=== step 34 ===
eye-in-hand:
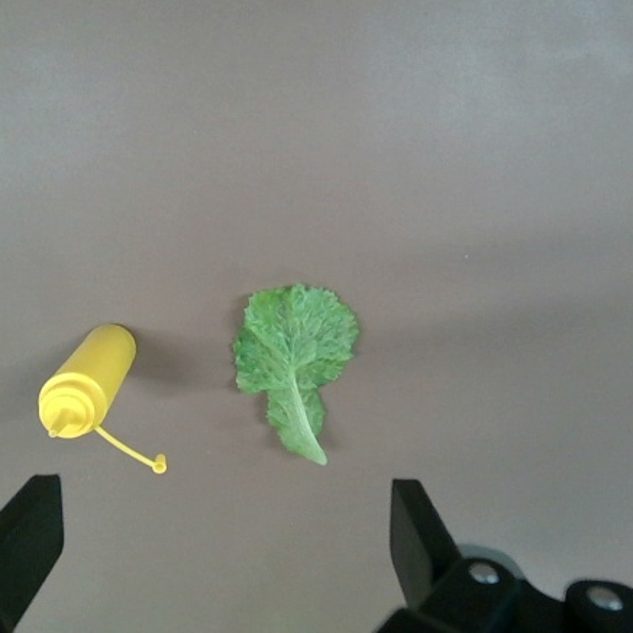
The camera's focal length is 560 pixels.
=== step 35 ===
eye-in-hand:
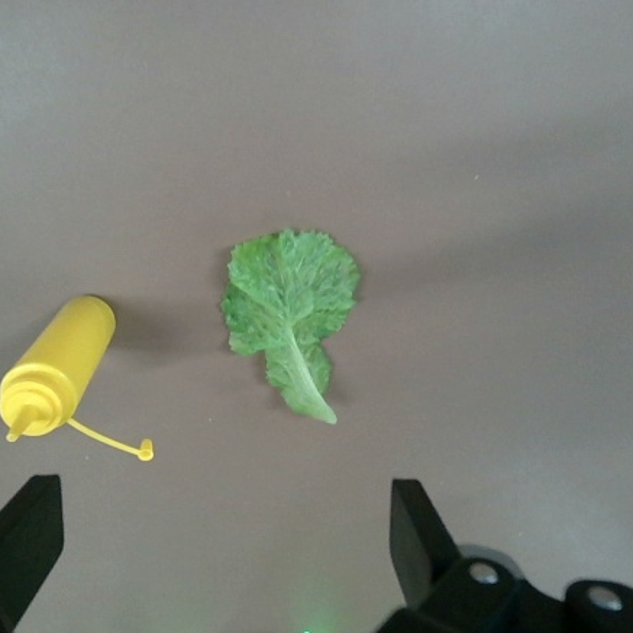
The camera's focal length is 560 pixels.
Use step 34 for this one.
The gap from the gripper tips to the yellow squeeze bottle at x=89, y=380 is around 26 centimetres.
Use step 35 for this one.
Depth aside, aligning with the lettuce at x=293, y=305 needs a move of 3 centimetres right and 1 centimetre up.
